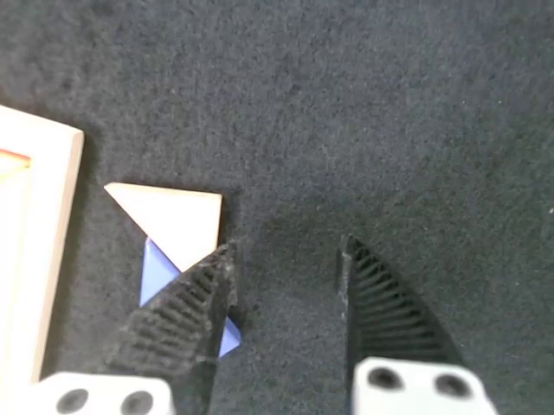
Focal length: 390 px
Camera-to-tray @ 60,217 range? about 124 mm
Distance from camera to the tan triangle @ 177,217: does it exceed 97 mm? yep
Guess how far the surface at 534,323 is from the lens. about 148 mm
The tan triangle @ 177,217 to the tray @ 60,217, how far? about 37 mm
